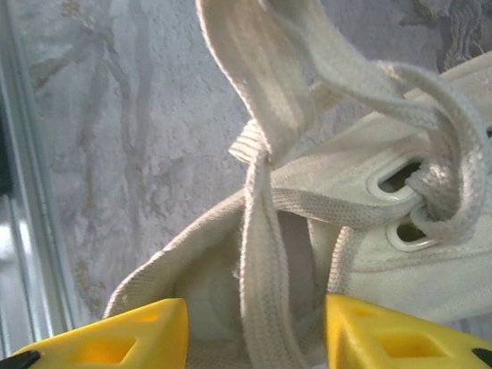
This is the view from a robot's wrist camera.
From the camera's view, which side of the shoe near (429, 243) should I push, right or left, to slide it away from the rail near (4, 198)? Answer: left
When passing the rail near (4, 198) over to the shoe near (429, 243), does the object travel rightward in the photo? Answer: yes
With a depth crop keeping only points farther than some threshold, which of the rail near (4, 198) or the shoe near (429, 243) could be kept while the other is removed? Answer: the rail
